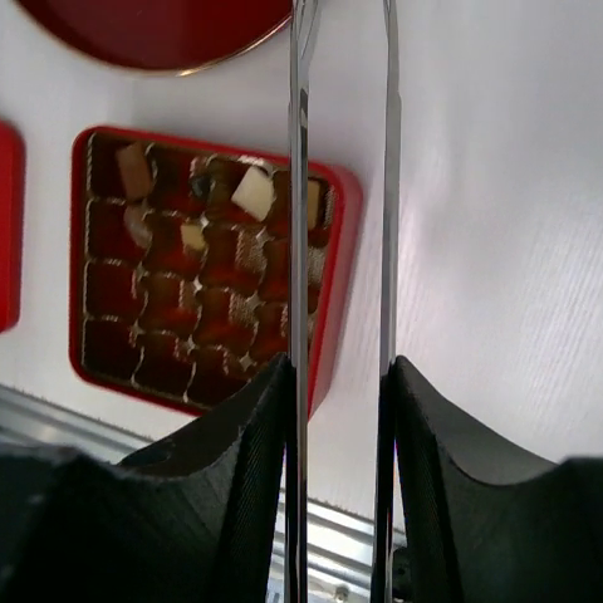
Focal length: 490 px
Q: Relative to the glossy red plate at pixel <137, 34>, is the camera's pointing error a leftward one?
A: no
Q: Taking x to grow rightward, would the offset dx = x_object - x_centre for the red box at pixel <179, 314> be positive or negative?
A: negative
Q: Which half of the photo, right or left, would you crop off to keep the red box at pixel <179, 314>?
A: right
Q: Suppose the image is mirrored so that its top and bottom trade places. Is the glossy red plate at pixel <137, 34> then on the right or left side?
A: left
